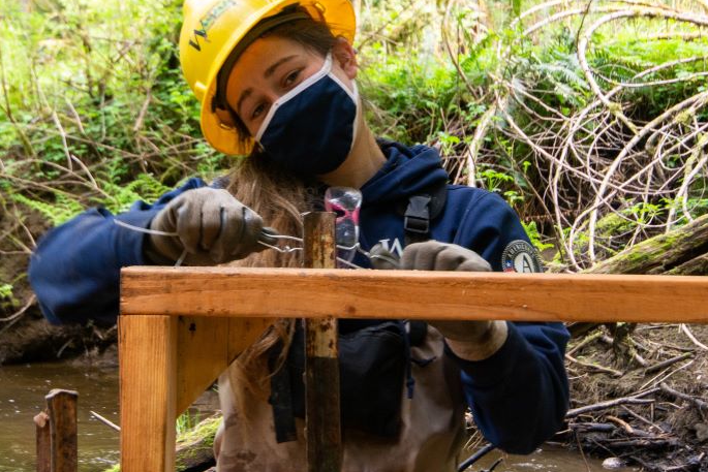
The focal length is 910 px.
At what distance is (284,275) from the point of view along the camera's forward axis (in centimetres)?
116

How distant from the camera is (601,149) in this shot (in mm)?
6200

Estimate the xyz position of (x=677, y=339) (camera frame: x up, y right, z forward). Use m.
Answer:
(-0.64, 2.00, 5.73)

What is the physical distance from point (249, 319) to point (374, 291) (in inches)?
14.1

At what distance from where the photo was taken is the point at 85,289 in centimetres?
188

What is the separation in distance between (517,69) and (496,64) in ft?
0.49

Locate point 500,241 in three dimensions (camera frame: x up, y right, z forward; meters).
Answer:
(-0.01, 0.32, 1.98)

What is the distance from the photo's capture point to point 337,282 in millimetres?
1166

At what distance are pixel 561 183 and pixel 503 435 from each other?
185 inches

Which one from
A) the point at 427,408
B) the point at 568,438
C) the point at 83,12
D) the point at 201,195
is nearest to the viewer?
the point at 201,195

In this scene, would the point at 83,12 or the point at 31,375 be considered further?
the point at 83,12

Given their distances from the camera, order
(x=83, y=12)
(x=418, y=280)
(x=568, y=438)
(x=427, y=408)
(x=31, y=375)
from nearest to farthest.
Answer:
1. (x=418, y=280)
2. (x=427, y=408)
3. (x=568, y=438)
4. (x=31, y=375)
5. (x=83, y=12)

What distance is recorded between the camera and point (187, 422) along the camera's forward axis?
193 inches

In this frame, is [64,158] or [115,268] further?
[64,158]

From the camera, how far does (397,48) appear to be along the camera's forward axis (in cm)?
800

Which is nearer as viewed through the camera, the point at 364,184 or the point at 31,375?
the point at 364,184

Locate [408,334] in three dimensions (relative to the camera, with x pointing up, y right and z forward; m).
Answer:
(-0.21, 0.12, 1.92)

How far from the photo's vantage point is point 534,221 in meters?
6.24

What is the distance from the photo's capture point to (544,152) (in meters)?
5.68

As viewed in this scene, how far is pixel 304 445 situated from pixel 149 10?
22.9 ft

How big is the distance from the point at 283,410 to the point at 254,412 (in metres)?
0.09

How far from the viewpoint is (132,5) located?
26.2 ft

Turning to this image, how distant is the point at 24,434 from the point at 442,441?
14.2 ft
